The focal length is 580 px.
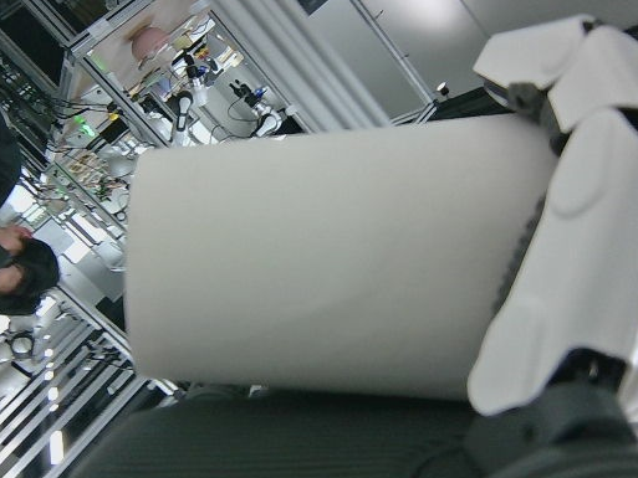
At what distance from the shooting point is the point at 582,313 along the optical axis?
0.073 metres

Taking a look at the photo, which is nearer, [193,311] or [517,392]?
[517,392]

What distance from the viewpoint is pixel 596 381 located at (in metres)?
0.074

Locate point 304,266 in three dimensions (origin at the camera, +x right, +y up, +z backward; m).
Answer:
(-0.003, -0.005, -0.102)

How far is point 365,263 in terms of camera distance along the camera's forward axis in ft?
0.332

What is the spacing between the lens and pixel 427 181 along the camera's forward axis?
10.2 centimetres

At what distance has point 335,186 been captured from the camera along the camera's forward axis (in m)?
0.105

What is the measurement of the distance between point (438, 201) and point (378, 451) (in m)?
0.043

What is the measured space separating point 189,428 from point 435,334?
0.146 ft

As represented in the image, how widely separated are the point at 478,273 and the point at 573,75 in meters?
0.035

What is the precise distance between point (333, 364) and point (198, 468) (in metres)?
0.033

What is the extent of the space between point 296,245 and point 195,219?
0.020 m

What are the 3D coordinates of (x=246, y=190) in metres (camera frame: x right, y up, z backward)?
(-0.013, 0.009, -0.107)

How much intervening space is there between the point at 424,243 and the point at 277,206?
2.7 cm

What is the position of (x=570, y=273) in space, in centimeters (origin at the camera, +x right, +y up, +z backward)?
(3.2, -0.4, -7.5)

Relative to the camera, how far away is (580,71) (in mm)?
88

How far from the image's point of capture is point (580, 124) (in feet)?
0.268

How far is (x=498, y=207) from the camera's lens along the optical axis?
10.0 centimetres

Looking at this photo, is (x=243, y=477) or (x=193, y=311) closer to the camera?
(x=243, y=477)

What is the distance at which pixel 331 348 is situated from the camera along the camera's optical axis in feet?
0.343

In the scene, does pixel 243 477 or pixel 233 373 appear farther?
pixel 233 373
